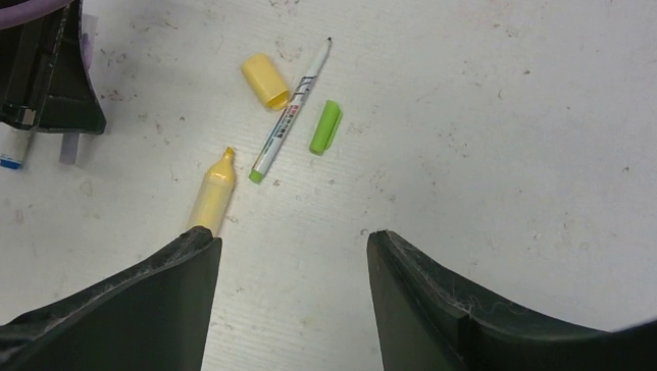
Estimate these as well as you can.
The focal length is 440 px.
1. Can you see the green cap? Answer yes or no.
Yes.
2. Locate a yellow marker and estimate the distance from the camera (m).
(211, 196), 0.334 meters
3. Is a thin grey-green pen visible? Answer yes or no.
Yes.
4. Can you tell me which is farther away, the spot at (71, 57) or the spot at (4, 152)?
The spot at (4, 152).
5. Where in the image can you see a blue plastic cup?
I can't see the blue plastic cup here.
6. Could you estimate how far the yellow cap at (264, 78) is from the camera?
0.342 meters.
